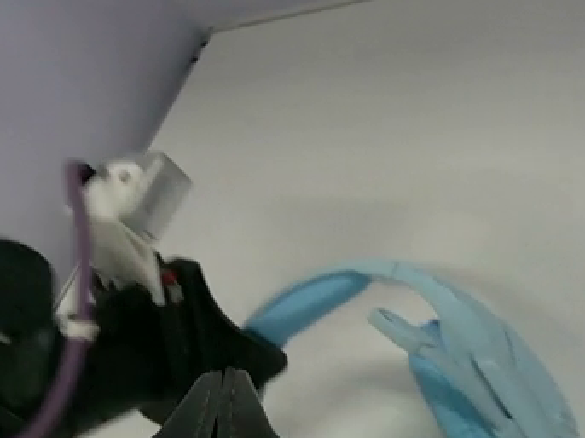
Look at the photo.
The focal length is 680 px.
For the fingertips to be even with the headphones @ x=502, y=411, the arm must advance 0.085 metres.
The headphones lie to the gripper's right.
